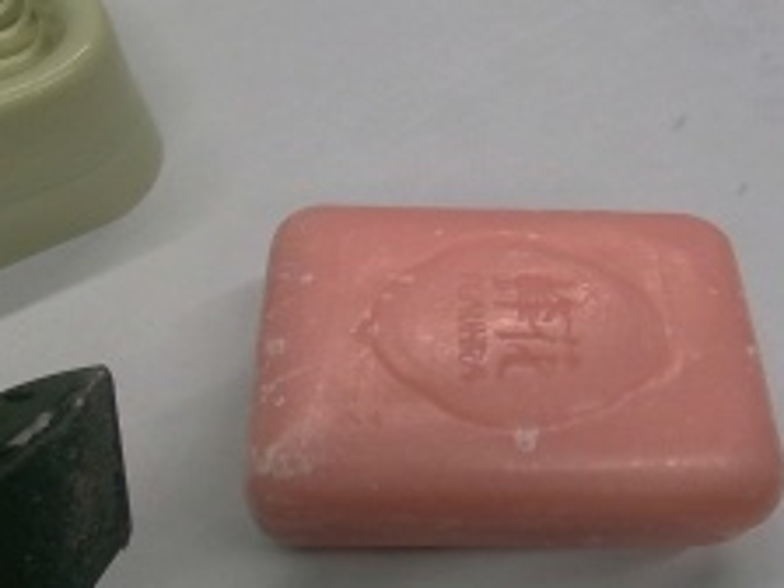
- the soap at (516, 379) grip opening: 51 mm.
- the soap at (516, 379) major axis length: 72 mm.
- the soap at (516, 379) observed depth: 106 mm.
